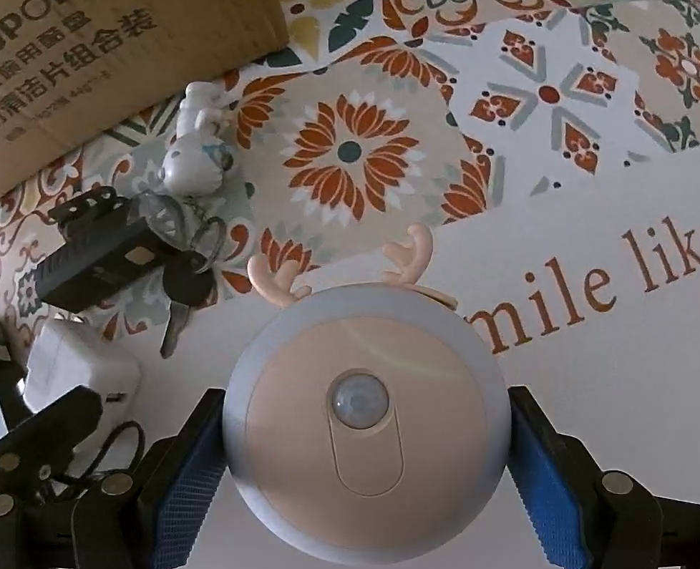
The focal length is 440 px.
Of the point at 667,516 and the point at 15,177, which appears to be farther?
the point at 15,177

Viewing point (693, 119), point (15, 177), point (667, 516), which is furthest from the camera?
point (15, 177)

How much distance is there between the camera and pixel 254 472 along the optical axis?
0.091 metres

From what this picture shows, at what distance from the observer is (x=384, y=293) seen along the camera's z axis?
0.325ft

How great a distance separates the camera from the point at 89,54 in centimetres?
14.3

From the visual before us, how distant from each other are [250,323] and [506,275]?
0.317 feet

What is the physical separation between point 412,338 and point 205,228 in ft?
0.382

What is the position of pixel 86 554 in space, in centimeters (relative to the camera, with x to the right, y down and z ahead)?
(-4.4, 4.4, 5.3)

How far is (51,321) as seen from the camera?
0.153 m

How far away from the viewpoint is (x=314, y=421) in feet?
0.297

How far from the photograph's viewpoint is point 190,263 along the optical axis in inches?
6.72

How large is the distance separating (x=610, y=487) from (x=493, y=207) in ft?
0.374

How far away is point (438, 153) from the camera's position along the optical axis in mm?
167

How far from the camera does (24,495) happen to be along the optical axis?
8.7 cm

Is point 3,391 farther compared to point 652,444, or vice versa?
point 3,391

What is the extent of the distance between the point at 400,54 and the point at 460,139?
0.054m

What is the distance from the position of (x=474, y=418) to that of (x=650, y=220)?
0.399 feet

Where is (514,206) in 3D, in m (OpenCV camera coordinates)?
(0.062, -0.029, 0.157)

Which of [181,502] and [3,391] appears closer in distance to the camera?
[181,502]

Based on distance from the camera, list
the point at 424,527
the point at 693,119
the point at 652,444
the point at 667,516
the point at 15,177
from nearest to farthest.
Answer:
1. the point at 667,516
2. the point at 424,527
3. the point at 652,444
4. the point at 693,119
5. the point at 15,177

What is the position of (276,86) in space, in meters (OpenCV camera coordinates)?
(-0.035, -0.092, 0.189)

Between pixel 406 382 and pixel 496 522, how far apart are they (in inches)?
3.38

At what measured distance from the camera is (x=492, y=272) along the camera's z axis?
15.3cm
